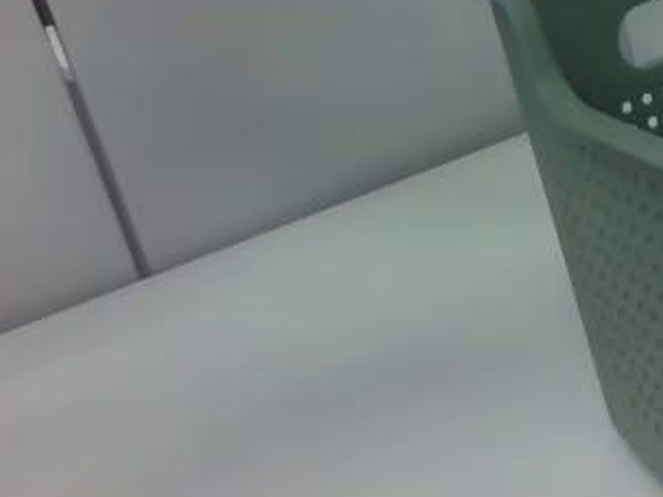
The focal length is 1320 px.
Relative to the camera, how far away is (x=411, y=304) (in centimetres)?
71.8

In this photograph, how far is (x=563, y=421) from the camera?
0.564 metres

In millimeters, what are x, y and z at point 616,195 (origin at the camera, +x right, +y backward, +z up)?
(90, -412, 17)

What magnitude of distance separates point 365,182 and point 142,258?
0.157 m

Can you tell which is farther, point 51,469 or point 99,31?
point 99,31

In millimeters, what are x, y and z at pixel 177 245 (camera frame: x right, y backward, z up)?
(-101, -896, 3)

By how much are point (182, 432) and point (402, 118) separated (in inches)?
12.74

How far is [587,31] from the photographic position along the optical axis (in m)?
0.511

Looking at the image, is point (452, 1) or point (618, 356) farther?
point (452, 1)

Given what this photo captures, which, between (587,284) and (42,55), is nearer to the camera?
(587,284)

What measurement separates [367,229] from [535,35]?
0.423 m

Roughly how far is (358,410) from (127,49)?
1.072 feet

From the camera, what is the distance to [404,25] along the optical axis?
88.6 cm

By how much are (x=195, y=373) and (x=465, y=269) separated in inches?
6.17

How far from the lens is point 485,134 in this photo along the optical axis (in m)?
0.928

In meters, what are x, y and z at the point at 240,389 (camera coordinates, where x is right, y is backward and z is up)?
(-0.045, -0.688, -0.071)

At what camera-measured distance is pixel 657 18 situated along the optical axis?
2.882 feet

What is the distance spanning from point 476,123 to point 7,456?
0.394 meters

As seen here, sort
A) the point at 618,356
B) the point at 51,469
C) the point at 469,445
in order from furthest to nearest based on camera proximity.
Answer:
the point at 51,469
the point at 469,445
the point at 618,356

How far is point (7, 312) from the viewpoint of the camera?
0.883 metres

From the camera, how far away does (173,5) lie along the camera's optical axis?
0.843 meters

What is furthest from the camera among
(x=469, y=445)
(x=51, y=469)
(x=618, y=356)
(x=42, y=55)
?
(x=42, y=55)

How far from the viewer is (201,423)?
0.669 metres
